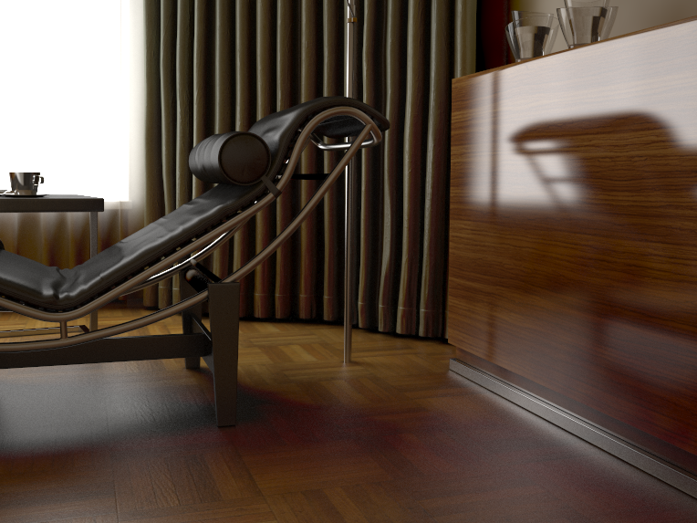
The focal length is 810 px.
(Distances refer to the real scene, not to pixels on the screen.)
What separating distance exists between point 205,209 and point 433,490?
2.96 ft

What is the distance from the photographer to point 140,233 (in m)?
2.31

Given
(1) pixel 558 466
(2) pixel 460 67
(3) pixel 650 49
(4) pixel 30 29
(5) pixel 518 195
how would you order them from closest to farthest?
(3) pixel 650 49
(1) pixel 558 466
(5) pixel 518 195
(2) pixel 460 67
(4) pixel 30 29

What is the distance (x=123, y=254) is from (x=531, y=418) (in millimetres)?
1100

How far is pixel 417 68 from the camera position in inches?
114

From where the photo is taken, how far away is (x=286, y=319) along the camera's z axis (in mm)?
3384

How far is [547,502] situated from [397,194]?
1661mm

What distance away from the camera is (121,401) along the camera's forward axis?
215 centimetres

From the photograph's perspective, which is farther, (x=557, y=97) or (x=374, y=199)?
(x=374, y=199)

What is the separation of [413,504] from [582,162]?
0.84 meters

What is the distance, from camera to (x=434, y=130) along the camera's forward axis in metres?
2.88

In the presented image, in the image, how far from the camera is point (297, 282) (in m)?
3.36

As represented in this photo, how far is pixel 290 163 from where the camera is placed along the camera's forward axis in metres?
1.95

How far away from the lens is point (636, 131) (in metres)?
1.62

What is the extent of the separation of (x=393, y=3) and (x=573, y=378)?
1.66 m

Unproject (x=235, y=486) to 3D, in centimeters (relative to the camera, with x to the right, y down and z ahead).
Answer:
(-21, 43, 157)

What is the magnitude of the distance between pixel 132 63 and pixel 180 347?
181cm

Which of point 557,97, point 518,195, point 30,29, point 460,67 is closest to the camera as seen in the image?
point 557,97

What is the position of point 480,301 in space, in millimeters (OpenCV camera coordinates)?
(375, 113, 2295)

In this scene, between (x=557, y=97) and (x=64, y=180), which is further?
(x=64, y=180)

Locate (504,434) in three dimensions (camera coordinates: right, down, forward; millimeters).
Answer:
(365, 400, 1899)

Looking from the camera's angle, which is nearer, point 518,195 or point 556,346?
point 556,346

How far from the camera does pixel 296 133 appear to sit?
199 cm
